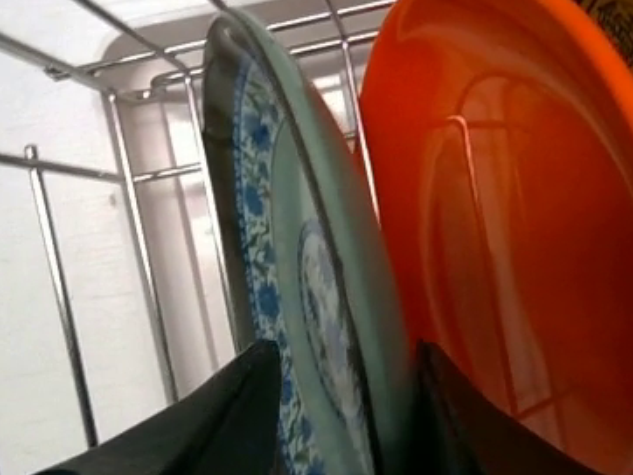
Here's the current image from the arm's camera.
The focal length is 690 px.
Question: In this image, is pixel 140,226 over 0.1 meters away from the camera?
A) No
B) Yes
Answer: B

